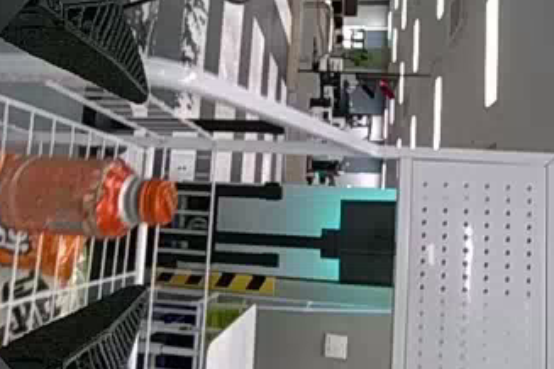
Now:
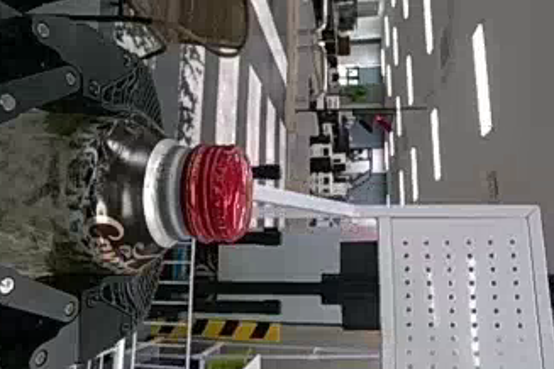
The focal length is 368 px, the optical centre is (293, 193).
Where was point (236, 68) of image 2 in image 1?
[240, 19]
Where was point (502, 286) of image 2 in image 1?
[515, 230]
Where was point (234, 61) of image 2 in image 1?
[239, 11]
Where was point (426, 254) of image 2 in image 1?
[444, 197]
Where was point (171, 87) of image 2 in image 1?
[174, 35]
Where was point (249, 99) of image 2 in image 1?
[252, 53]
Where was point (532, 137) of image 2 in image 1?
[537, 110]
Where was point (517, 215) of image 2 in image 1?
[537, 163]
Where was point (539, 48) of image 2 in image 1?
out of view
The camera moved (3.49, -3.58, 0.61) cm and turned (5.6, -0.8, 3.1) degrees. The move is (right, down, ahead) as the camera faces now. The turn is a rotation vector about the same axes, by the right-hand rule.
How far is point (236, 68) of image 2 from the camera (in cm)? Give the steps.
Same point in image 1: (240, 19)
Lens distortion: small
Without the rotation = (240, 19) rotated by (-5.6, 0.8, -3.1) degrees = (239, 64)
Parallax in y = 64 - 68 = -4 px, too small to triangulate
Depth: about 399.6 cm
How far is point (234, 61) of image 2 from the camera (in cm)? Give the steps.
Same point in image 1: (239, 11)
Lens distortion: small
Without the rotation = (239, 11) rotated by (-5.6, 0.8, -3.1) degrees = (238, 57)
Parallax in x = 238 - 234 = 4 px, too small to triangulate
Depth: about 395.8 cm
